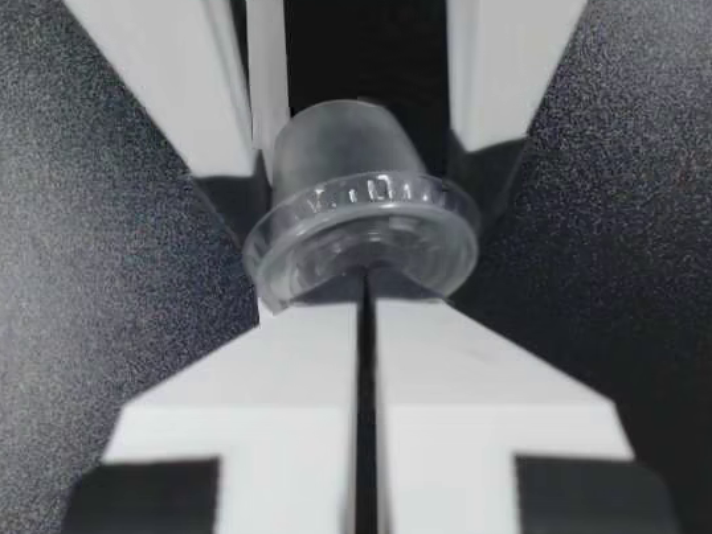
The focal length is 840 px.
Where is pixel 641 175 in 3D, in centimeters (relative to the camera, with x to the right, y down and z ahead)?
(6.3, -2.0, 18.8)

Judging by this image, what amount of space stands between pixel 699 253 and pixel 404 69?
3.03 inches

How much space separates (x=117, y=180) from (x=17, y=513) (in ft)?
0.246

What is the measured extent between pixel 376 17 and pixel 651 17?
6.3 centimetres

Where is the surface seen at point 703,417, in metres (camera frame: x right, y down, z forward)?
(0.073, 0.032, 0.178)

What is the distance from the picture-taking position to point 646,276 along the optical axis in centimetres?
18.3

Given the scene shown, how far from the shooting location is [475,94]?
0.114m

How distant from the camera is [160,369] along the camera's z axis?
18.2 centimetres

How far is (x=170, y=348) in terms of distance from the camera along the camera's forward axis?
0.183 metres

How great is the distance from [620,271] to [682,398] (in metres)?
0.030

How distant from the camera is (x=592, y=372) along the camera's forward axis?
0.180m

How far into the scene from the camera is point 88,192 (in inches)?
7.47

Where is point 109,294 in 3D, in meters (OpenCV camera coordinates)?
(-0.054, 0.006, 0.185)

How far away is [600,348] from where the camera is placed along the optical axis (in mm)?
181

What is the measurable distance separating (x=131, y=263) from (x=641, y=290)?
0.366ft

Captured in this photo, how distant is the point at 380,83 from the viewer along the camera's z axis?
0.192m

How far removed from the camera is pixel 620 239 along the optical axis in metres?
0.185
